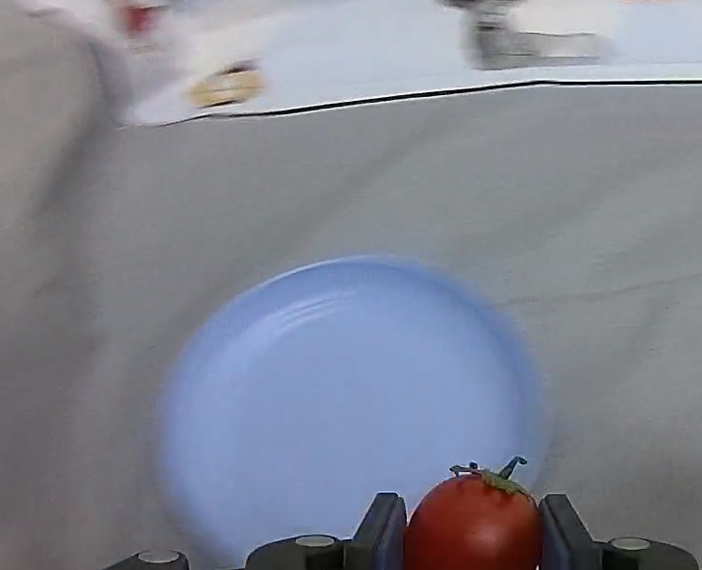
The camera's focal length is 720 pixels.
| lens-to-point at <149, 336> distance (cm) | 44.1 |
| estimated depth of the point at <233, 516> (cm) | 34.6 |
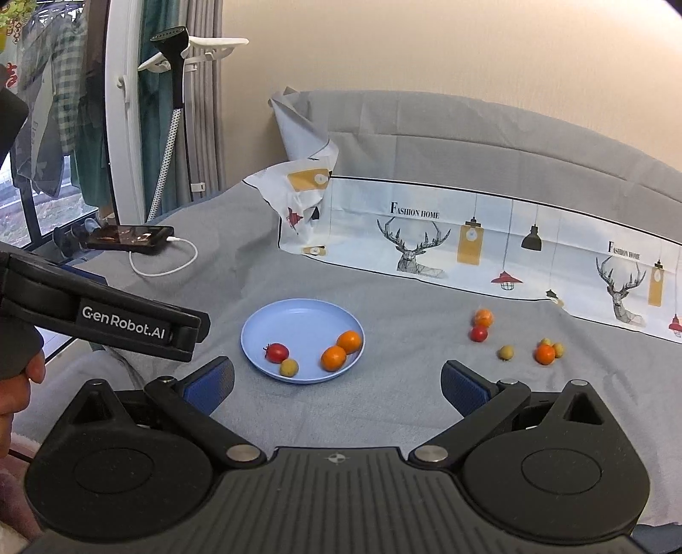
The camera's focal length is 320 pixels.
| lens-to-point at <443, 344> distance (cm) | 52.6 |
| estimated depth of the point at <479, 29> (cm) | 63.2 |
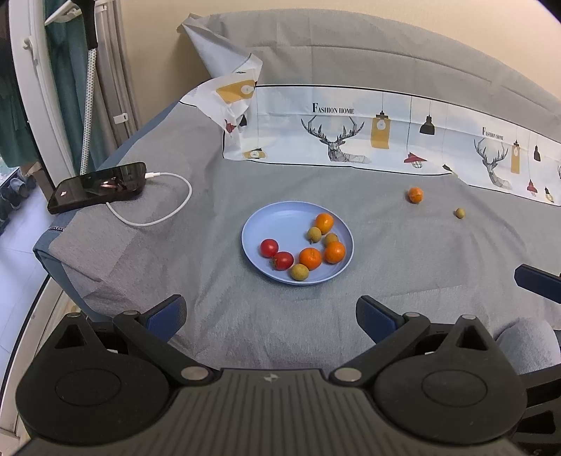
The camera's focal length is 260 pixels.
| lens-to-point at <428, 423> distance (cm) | 3.7 |
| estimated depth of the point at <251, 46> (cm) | 60.2 |
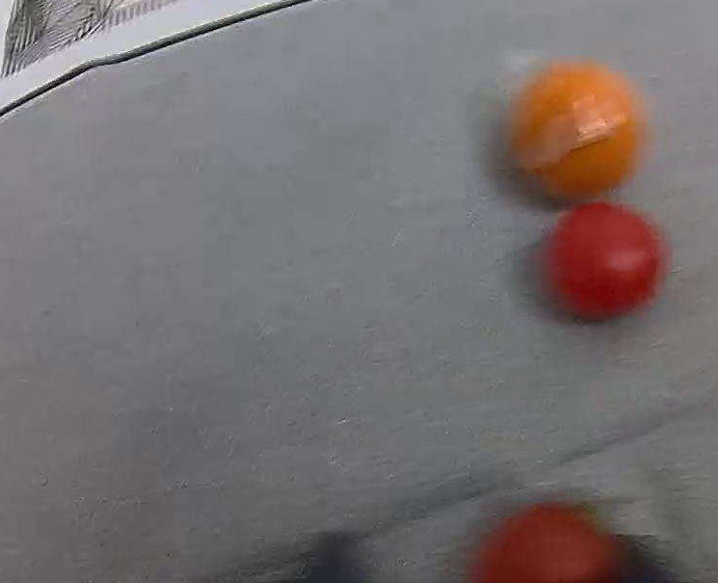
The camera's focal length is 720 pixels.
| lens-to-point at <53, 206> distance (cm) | 23.3 |
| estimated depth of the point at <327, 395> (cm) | 17.8 |
